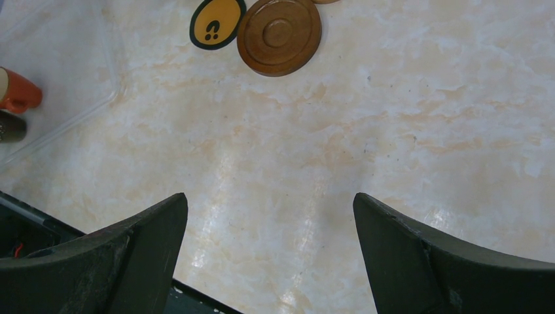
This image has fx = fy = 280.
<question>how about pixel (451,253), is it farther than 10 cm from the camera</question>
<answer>No.</answer>
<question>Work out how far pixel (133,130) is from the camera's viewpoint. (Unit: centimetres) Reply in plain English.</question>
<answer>The range from the camera to pixel (133,130) is 41.7 cm.</answer>
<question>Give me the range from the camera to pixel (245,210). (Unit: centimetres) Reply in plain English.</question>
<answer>Along the camera's viewing axis, pixel (245,210) is 34.7 cm out.</answer>
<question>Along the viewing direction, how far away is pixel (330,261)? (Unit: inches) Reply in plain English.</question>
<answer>The distance between the lens and pixel (330,261) is 12.1 in.</answer>
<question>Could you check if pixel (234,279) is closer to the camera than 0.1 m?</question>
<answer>No.</answer>
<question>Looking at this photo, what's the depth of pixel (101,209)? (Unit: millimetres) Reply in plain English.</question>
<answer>Seen from the camera, pixel (101,209) lies at a depth of 417 mm.</answer>
